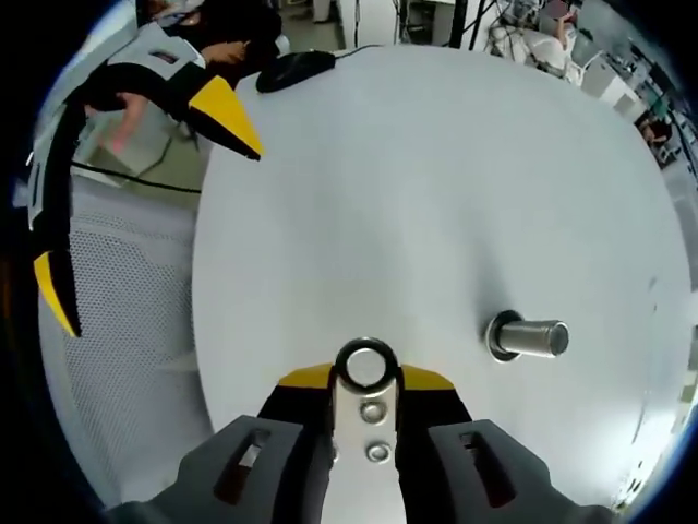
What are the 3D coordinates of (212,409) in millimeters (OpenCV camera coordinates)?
(-128, 126, 144)

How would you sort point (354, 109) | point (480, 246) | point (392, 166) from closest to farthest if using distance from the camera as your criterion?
point (480, 246) < point (392, 166) < point (354, 109)

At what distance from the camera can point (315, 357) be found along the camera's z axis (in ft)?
0.492

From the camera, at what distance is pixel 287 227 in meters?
0.174

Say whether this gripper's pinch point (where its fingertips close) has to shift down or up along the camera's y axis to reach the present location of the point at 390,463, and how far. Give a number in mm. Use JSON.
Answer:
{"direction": "down", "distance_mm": 85}

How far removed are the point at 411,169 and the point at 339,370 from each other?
0.520 feet

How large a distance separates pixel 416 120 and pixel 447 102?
0.191 feet

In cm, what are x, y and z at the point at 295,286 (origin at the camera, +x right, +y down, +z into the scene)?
(-4.5, 1.4, 16.3)

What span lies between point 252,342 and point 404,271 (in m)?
0.124

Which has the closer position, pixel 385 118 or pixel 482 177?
pixel 482 177

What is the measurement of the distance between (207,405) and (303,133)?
27.1 cm

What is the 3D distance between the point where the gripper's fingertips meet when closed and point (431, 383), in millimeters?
50

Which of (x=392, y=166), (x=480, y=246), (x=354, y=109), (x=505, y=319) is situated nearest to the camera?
(x=505, y=319)

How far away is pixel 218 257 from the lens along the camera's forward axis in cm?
17.5

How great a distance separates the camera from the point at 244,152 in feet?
0.304

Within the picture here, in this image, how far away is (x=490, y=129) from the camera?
7.20 inches

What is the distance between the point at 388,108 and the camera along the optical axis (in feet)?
0.645

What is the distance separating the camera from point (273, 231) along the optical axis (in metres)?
0.175

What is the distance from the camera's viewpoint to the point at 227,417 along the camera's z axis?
0.142m

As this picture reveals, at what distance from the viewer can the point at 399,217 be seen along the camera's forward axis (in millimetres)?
167

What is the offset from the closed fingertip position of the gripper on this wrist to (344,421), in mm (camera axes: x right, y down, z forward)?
(-14, 48, 12)

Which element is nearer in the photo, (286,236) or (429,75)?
(286,236)

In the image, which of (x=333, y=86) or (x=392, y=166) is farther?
(x=333, y=86)

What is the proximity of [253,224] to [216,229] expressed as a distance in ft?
0.138

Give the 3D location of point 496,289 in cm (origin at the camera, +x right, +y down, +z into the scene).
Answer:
(10.2, 1.7, 14.8)

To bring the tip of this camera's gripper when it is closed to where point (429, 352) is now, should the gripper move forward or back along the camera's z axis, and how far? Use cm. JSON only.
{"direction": "forward", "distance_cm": 1.8}

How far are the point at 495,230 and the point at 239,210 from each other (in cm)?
21.7
